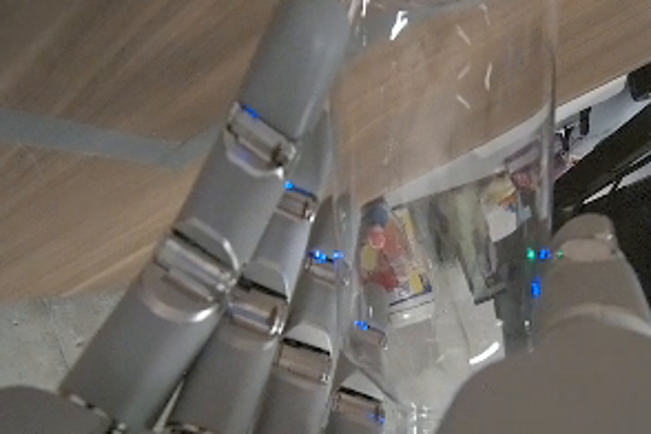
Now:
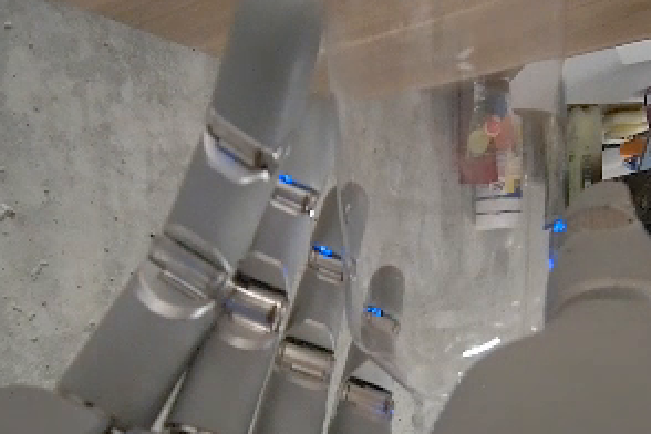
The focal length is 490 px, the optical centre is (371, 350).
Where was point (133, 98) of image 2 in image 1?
out of view
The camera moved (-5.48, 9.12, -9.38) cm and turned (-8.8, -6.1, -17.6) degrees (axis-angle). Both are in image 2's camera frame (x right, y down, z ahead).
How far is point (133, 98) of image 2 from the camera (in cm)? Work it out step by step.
In image 1: out of view, so can't triangulate
Depth ≈ 40.6 cm
